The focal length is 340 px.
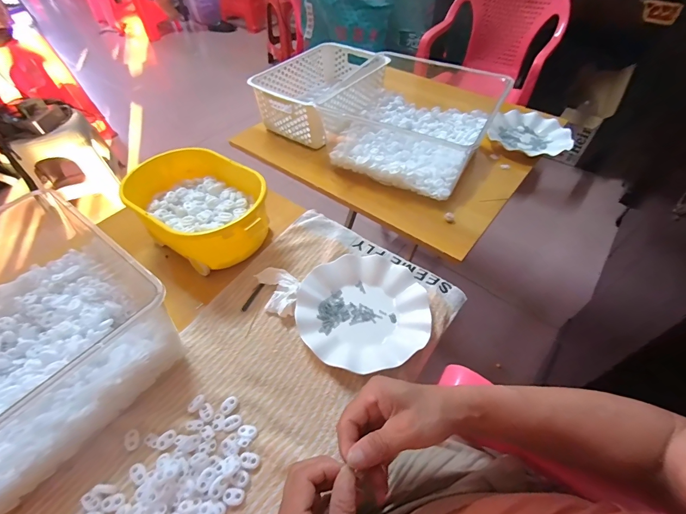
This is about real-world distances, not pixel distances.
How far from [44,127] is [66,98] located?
2.624ft

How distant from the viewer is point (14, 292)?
45.3 centimetres

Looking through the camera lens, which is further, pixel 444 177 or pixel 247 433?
pixel 444 177

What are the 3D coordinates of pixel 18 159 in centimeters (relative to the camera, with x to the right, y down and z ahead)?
(-117.5, -35.4, 122.1)

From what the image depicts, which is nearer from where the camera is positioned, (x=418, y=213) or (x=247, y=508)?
(x=247, y=508)

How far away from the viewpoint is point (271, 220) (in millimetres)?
612

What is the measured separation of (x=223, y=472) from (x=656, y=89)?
5.958ft

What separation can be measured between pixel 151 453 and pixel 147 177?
445 mm

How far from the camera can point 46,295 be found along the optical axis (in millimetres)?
457

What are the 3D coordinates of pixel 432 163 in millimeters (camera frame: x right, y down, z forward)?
(174, -183, 660)

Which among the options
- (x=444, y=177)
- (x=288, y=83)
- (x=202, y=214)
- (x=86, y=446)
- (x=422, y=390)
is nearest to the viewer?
(x=422, y=390)

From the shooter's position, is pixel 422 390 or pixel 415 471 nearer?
pixel 422 390

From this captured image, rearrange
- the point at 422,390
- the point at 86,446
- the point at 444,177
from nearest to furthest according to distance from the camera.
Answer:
the point at 422,390 → the point at 86,446 → the point at 444,177

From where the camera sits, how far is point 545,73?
160.5cm

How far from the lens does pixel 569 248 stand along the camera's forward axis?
122.4 cm

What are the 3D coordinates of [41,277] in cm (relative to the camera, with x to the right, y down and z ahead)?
(-41.2, 2.8, 46.2)

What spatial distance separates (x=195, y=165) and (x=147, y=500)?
49.4 centimetres

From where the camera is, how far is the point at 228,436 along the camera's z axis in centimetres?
38.2

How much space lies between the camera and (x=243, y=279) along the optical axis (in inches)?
20.45

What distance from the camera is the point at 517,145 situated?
2.491 ft

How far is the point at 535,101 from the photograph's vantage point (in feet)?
5.61

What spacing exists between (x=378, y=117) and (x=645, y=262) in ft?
3.58

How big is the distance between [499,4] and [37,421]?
1.69m
